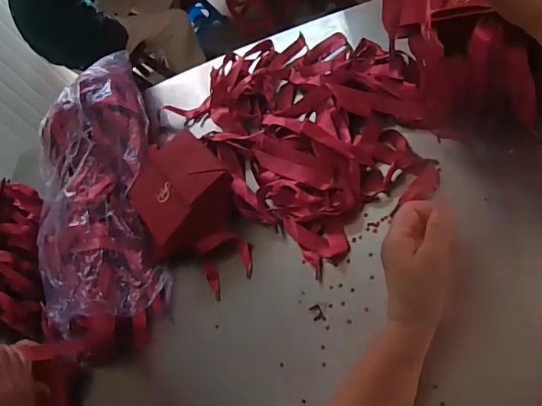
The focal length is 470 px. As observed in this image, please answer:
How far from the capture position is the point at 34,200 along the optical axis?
0.871 meters

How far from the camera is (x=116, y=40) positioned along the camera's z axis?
1636 millimetres

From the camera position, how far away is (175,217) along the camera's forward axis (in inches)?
24.71

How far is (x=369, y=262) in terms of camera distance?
0.523 m

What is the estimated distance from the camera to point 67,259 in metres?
0.648

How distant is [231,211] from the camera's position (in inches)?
25.38

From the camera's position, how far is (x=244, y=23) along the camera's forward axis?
194.7cm

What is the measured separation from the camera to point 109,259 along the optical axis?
2.145 ft

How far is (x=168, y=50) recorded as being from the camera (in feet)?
6.348

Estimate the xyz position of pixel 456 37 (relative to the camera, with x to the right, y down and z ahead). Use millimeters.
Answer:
(184, -167, 427)
